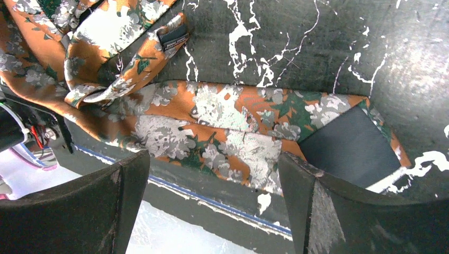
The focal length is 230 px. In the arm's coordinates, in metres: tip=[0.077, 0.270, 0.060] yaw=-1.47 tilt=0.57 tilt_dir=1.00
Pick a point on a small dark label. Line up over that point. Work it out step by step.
Small dark label: at (177, 42)
Spot straight below the gripper: (231, 134)
Error right in the image ≈ -0.044 m
Error up in the image ≈ 0.063 m
Image right, in the arm's axes = (cos(yaw), sin(yaw)) = (cos(-1.47), sin(-1.47)) = (0.101, -0.995)
Image up, in the arm's axes = (-sin(yaw), cos(yaw)) = (0.995, 0.101)
Move = error right × image right + error up × image up = -0.044 × (0.101, -0.995) + 0.063 × (0.995, 0.101) = (0.058, 0.050) m
Target = tip + move = (0.077, 0.270) + (0.058, 0.050) = (0.135, 0.320) m
Distance to move = √(0.058² + 0.050²) = 0.077 m
Already lined up (within 0.02 m)? 0.077 ≥ 0.02, so no
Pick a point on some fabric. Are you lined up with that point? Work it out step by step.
Fabric: at (215, 128)
Spot straight below the gripper: (231, 134)
Error right in the image ≈ -0.014 m
Error up in the image ≈ 0.001 m
Image right, in the arm's axes = (cos(yaw), sin(yaw)) = (cos(-1.47), sin(-1.47)) = (0.101, -0.995)
Image up, in the arm's axes = (-sin(yaw), cos(yaw)) = (0.995, 0.101)
Move = error right × image right + error up × image up = -0.014 × (0.101, -0.995) + 0.001 × (0.995, 0.101) = (0.000, 0.014) m
Target = tip + move = (0.077, 0.270) + (0.000, 0.014) = (0.077, 0.284) m
Distance to move = √(0.000² + 0.014²) = 0.014 m
Lined up (within 0.02 m)? 0.014 < 0.02, so yes
